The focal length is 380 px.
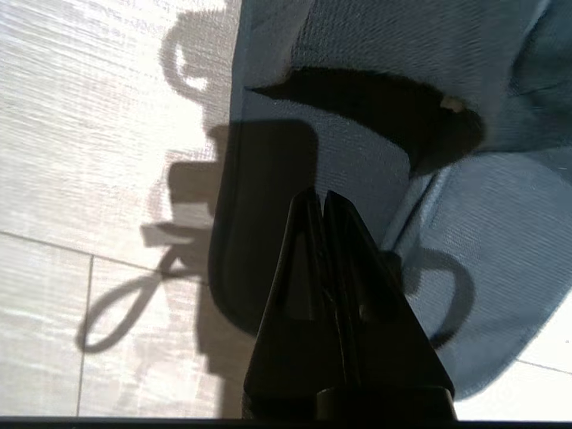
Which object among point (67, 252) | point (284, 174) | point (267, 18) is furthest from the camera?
point (67, 252)

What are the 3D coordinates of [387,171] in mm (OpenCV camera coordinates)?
(44, -19, 167)

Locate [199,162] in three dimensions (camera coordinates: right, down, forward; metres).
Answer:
(-0.039, -0.023, 0.176)

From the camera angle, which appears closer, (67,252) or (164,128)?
(164,128)

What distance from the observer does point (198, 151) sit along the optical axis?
174 mm

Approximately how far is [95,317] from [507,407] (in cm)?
23.6

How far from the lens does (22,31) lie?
159 millimetres

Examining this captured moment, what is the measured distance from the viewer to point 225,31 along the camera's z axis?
0.510 ft

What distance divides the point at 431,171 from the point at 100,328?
0.187m

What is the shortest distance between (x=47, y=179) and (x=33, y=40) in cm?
6.0

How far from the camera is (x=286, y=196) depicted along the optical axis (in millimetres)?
173

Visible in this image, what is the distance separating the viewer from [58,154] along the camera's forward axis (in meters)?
0.177

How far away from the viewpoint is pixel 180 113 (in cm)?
16.8

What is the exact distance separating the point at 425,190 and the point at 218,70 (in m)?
0.102

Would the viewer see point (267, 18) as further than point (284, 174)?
No

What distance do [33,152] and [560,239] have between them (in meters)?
0.243

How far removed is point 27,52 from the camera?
0.162 metres

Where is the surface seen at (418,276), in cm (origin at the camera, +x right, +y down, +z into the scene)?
(6.3, 2.9, 18.2)

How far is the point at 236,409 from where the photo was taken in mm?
227

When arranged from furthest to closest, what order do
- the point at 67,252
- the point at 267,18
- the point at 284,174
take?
the point at 67,252
the point at 284,174
the point at 267,18

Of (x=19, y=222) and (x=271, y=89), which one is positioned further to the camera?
(x=19, y=222)

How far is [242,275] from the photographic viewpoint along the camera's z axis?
19.0 centimetres

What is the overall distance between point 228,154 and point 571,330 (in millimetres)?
196
